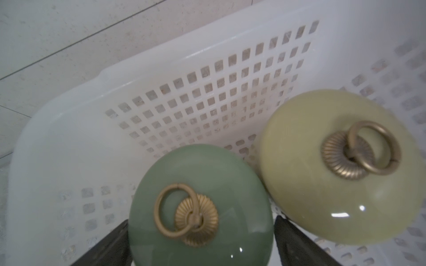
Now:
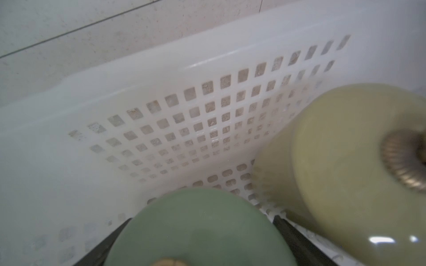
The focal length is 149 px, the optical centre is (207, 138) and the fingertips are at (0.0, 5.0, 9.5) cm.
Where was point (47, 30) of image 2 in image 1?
[73, 36]
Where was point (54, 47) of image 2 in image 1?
[78, 50]
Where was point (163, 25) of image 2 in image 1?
[166, 23]
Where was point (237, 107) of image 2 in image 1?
[231, 88]
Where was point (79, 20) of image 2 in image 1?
[97, 25]
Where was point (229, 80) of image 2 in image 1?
[222, 65]
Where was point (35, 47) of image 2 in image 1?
[63, 50]
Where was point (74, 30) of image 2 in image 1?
[93, 33]
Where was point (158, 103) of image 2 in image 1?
[168, 85]
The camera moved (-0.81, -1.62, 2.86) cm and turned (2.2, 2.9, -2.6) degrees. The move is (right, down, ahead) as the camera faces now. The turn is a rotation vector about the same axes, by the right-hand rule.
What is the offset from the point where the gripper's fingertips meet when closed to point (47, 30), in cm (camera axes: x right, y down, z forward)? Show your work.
Same point in image 1: (73, 36)
Lens distortion: small
Corrected for the turn = (73, 36) rotated by (-2.2, -2.9, 2.6) degrees = (67, 33)
Disparity in x = 67 - 47 = 20 px
Pixels from centre = 67 - 207 = -140 px
Depth = (focal length × move right - pixels from centre × move ahead) / disparity = (149 × (-0.81) - (-140) × 2.86) / 20 = (-120.69 - (-400.4)) / 20 = 279.71 / 20 = 14.0 cm
Right of the camera ≈ -15.0 cm
Down from the camera ≈ -9.6 cm
Offset = (right, down, depth) - fingertips = (-15.0, -9.6, 14.0) - (0.0, 5.0, 9.5) = (-15.0, -14.6, 4.5) cm
Between the fingers? no
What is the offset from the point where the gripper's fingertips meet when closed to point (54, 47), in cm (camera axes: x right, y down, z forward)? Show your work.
Same point in image 1: (78, 50)
Lens distortion: small
Corrected for the turn = (78, 50) rotated by (-2.2, -2.9, 2.6) degrees = (72, 48)
Disparity in x = 72 - 54 = 18 px
Pixels from centre = 72 - 207 = -135 px
Depth = (focal length × move right - pixels from centre × move ahead) / disparity = (149 × (-0.81) - (-135) × 2.86) / 18 = (-120.69 - (-386.1)) / 18 = 265.41 / 18 = 14.7 cm
Right of the camera ≈ -15.1 cm
Down from the camera ≈ -8.4 cm
Offset = (right, down, depth) - fingertips = (-15.1, -8.4, 14.7) - (0.0, 5.0, 9.5) = (-15.1, -13.4, 5.2) cm
Between the fingers? no
